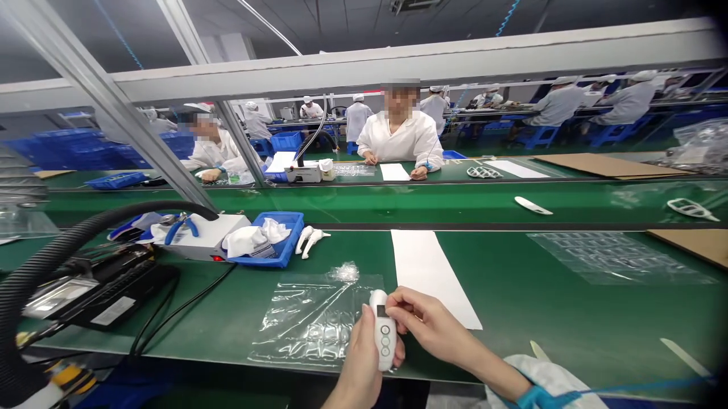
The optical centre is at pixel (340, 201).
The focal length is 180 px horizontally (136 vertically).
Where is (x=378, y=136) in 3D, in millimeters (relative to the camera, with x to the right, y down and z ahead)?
(219, -494, 1011)

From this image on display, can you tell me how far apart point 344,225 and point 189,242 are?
390 millimetres

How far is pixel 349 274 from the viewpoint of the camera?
1.304ft

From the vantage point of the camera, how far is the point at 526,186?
73.5 cm

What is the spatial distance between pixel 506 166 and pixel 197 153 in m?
1.94

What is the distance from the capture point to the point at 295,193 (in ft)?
3.02

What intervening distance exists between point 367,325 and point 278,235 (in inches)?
14.29

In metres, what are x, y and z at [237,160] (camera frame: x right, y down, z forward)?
(-0.571, -0.307, 0.993)

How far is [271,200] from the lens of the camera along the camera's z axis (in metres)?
0.96

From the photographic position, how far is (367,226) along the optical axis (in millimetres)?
551

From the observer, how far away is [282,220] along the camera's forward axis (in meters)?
0.56

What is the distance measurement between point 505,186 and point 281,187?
0.99 metres

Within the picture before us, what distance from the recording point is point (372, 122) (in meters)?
1.02

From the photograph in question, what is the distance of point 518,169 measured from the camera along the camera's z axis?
86.2cm

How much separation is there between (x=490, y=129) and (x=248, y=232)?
5.90 metres

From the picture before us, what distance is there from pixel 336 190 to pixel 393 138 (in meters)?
0.50

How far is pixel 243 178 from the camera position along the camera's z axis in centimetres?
94.6

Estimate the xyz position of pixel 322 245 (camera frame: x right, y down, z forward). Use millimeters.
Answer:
(-49, 164, 496)
